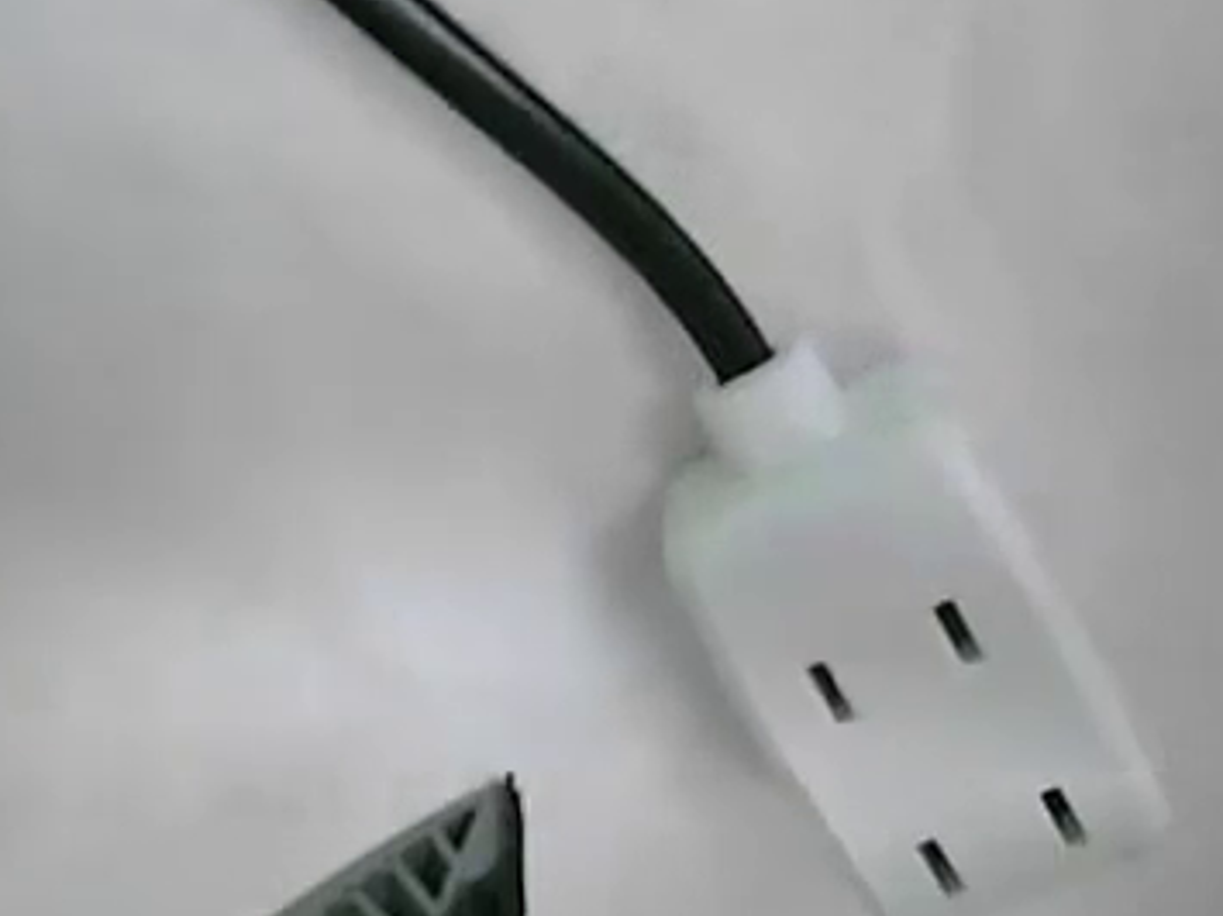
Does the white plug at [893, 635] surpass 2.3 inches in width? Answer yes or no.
No
